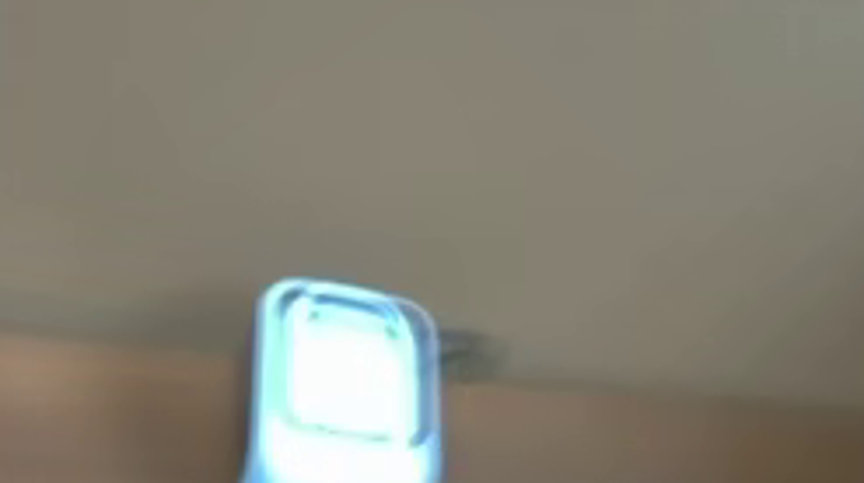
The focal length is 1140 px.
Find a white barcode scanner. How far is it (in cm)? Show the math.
Position in the image: (348, 397)
Edge pixels: (250, 416), (438, 439)
Span in pixels = √((438 − 250)² + (439 − 416)²) = 189 px
Physical span ≈ 10.5 cm
Distance = focal length × physical span ÷ span in pixels = 1140 × 10.5 ÷ 189 = 63.3 cm
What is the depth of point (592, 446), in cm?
77.0
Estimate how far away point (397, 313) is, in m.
0.657
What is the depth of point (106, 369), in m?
0.655
